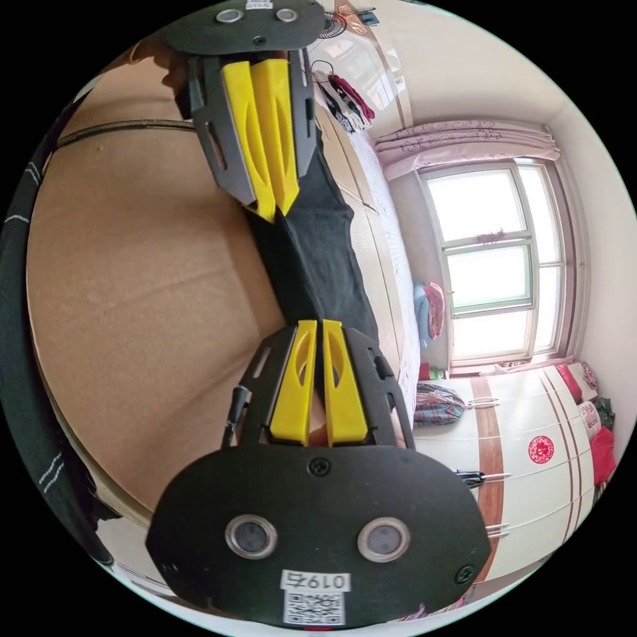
which farther point (361, 296) or point (368, 215) = point (368, 215)
point (460, 340) depth estimate = 2.8 metres
farther from camera (point (381, 182) vs point (419, 421)) = point (419, 421)
